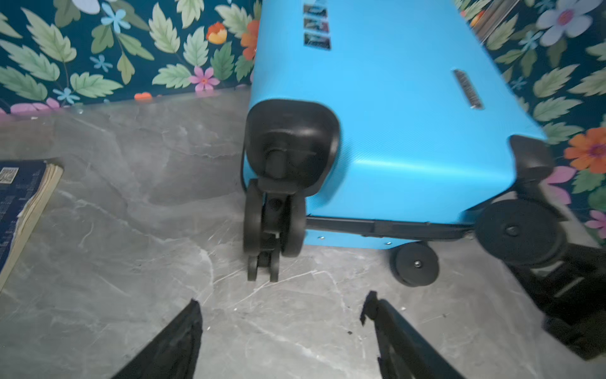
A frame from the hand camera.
1. What is the forward (approach-axis) distance from the jaw tips to the black spinner wheel near (520, 233)? Tell me briefly.
The black spinner wheel near (520, 233) is 8.5 centimeters ahead.
2. The black spinner wheel near (520, 233), relative to the gripper: left side or right side? Tell me briefly.
Easy: right.
